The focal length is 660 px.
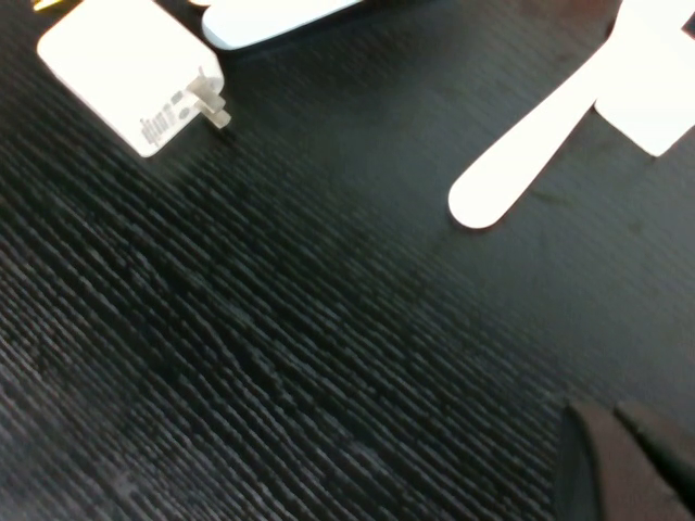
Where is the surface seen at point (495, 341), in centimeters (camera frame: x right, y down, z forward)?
(5.8, 2.6, 25.5)

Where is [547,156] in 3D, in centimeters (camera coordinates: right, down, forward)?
(8.3, -4.8, 27.2)

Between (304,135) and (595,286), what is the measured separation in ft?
0.43

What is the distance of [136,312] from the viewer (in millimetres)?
255

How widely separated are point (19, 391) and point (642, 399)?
23.3 centimetres

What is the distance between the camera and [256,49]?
28.7 cm

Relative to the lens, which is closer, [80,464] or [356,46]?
[80,464]

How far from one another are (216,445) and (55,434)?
0.06 meters

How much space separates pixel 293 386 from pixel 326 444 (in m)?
0.02

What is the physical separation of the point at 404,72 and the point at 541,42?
0.06 meters

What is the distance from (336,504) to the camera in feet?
0.78

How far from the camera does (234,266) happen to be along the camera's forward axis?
0.26m

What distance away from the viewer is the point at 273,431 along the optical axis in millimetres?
245

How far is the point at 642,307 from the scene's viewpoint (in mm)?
259

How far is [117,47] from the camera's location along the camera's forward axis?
0.25 m

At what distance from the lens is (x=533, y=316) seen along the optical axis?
0.26m

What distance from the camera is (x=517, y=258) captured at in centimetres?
26.4

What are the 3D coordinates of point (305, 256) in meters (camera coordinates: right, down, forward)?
(-0.016, -0.007, 0.262)
